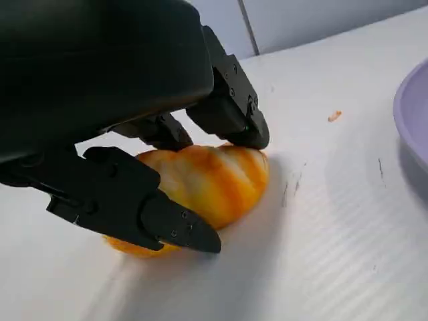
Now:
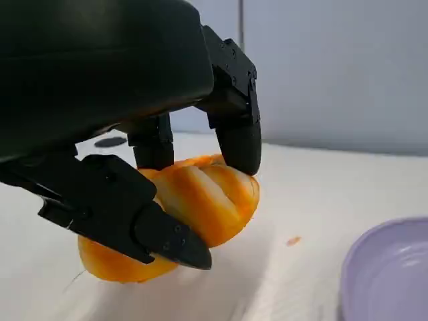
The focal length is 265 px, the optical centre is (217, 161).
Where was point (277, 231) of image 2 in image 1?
[314, 114]
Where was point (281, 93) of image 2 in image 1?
out of view
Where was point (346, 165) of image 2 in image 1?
[378, 32]
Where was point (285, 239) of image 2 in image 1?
[324, 118]
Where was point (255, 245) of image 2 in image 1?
[293, 133]
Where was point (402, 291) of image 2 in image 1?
out of view
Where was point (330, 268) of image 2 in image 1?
[381, 125]
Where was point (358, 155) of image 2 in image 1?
[391, 18]
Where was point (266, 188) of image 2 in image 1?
[292, 84]
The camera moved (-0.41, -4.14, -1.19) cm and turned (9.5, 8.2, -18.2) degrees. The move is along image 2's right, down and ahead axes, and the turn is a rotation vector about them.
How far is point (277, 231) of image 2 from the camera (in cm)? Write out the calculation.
Match in image 1: (314, 114)
Lens distortion: small
Without the rotation = (314, 114) rotated by (-9.5, -8.2, 18.2) degrees = (275, 184)
Parallax in y = 184 - 231 = -47 px
Pixels from centre = 184 - 161 = 23 px
Depth = (focal length * move down - pixels from centre * move ahead) / parallax = (265 * (-4.14) - 23 * (-1.19)) / (-47) = (-1097.1 - (-27.37)) / (-47) = -1069.73 / (-47) = 22.8 cm
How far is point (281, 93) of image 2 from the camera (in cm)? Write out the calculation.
Match in image 1: out of view, so can't triangulate
Depth by eye ≈ 42.0 cm
